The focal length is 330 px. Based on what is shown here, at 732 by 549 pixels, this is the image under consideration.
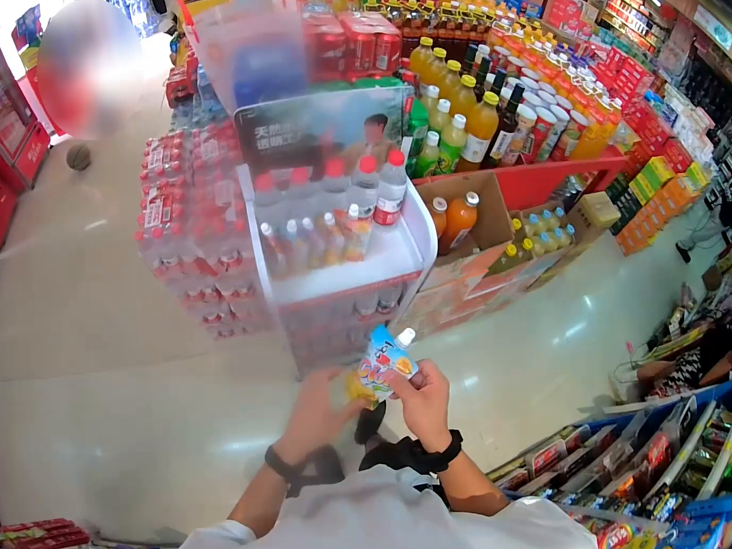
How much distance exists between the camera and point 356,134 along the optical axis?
55.8cm

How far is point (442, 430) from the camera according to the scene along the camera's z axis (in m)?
0.40

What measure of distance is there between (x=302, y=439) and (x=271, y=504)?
11.8 centimetres

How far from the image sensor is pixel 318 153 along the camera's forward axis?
21.96 inches

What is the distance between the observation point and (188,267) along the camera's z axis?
88.1 centimetres

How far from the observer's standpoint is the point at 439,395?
409 millimetres

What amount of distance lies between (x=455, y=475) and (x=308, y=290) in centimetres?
47.6

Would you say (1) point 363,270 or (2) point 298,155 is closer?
(2) point 298,155

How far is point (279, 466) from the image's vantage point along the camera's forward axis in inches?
15.77

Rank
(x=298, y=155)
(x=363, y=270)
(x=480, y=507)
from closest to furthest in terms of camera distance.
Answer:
(x=480, y=507) → (x=298, y=155) → (x=363, y=270)

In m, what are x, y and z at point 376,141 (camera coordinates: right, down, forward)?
(0.024, -0.256, 0.597)

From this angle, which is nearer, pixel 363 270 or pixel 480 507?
pixel 480 507

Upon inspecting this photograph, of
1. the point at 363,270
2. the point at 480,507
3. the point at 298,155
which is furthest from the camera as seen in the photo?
the point at 363,270

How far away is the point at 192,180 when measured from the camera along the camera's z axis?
2.837 feet

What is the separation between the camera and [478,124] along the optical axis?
73.8 cm

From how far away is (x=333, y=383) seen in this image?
45.7 cm

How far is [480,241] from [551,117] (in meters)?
0.47

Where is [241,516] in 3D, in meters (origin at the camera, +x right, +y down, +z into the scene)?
(-0.165, 0.357, 0.353)

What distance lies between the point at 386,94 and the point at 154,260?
2.527ft

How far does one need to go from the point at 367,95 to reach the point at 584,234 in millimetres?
1275

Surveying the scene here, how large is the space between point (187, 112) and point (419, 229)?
138.2cm

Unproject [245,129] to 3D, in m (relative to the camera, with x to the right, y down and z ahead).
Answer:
(-0.194, -0.241, 0.476)
